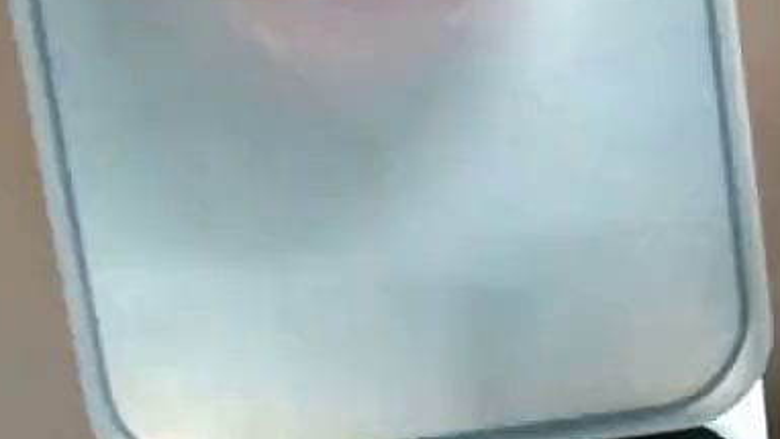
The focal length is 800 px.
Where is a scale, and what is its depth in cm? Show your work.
Pixel: (411, 246)
Opposite edges: (56, 237), (756, 201)
Size in the image = √((756 − 56)² + (237 − 201)²) = 701 px
Actual size ≈ 14.3 cm
Depth = focal length × actual size / size in the image = 800 × 14.3 / 701 = 16.3 cm
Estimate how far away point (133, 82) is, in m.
0.16
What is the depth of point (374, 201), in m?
0.16
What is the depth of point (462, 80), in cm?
16.1
